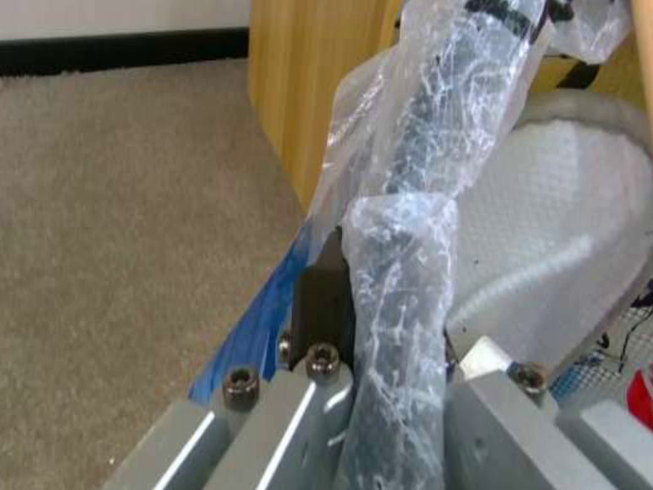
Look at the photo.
[request] camera to the spot at <238, 142> distance pls
[inches] Roughly is fine. Return JSON.
[reply] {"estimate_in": 29}
[request] Is the distance from the camera to the spot at <99, 337> smaller than the distance from the camera to the spot at <150, 136>? Return JSON.
[reply] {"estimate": true}
[request] Which has the larger distance to the camera, the spot at <224, 18> or the spot at <259, 160>? Return JSON.
[reply] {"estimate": "spot at <224, 18>"}
[request] If I drew a straight line from the spot at <217, 274> to the spot at <150, 136>, how long would it be (inches)? Roughly is fine. Return JSON.
[reply] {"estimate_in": 11}
[request] At what distance from the camera does the spot at <217, 274> appear (inches)? Roughly is fine. Return JSON.
[reply] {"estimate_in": 22}
